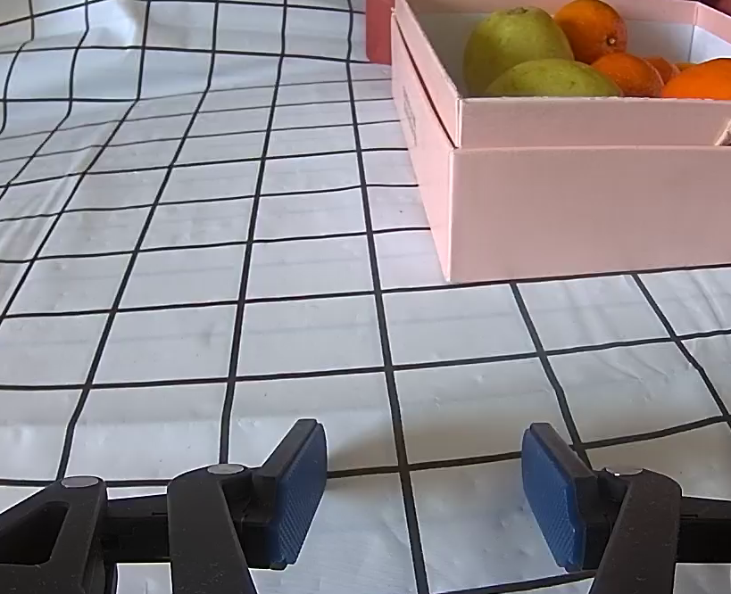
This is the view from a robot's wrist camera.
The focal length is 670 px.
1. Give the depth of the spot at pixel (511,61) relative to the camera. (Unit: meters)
Around 0.309 m
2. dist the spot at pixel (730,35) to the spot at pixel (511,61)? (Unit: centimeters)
Around 14.7 cm
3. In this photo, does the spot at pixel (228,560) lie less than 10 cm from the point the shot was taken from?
Yes
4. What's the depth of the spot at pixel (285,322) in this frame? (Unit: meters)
Around 0.221 m
